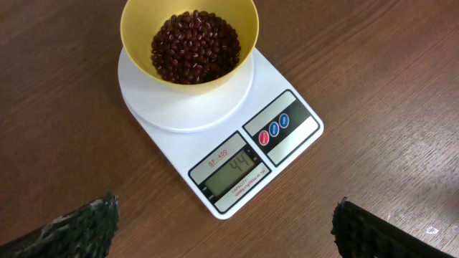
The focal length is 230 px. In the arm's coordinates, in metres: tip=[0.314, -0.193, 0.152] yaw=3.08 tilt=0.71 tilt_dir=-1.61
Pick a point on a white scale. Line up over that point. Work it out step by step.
White scale: at (237, 136)
Where the gripper would land: (231, 198)
Gap right in the picture ≈ 0.005 m
Gap up in the picture ≈ 0.062 m
Picture right, in the arm's axes = (cos(yaw), sin(yaw)) = (cos(3.08), sin(3.08)) = (-0.998, 0.062)
Picture up, in the arm's axes = (-sin(yaw), cos(yaw)) = (-0.062, -0.998)
Move = gap right × picture right + gap up × picture up = 0.005 × (-0.998, 0.062) + 0.062 × (-0.062, -0.998) = (-0.009, -0.062) m
Goal = tip + move = (0.314, -0.193) + (-0.009, -0.062) = (0.305, -0.255) m
Length of the move = √((-0.009)² + (-0.062)²) = 0.063 m
Lined up before the move (within 0.02 m)? 0.063 ≥ 0.02, so no
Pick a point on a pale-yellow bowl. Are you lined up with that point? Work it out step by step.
Pale-yellow bowl: at (189, 43)
Where the gripper would land: (231, 198)
Gap right in the picture ≈ -0.042 m
Gap up in the picture ≈ 0.150 m
Picture right, in the arm's axes = (cos(yaw), sin(yaw)) = (cos(3.08), sin(3.08)) = (-0.998, 0.062)
Picture up, in the arm's axes = (-sin(yaw), cos(yaw)) = (-0.062, -0.998)
Move = gap right × picture right + gap up × picture up = -0.042 × (-0.998, 0.062) + 0.150 × (-0.062, -0.998) = (0.033, -0.152) m
Goal = tip + move = (0.314, -0.193) + (0.033, -0.152) = (0.347, -0.345) m
Length of the move = √(0.033² + (-0.152)²) = 0.156 m
Lined up (within 0.02 m)? 0.156 ≥ 0.02, so no
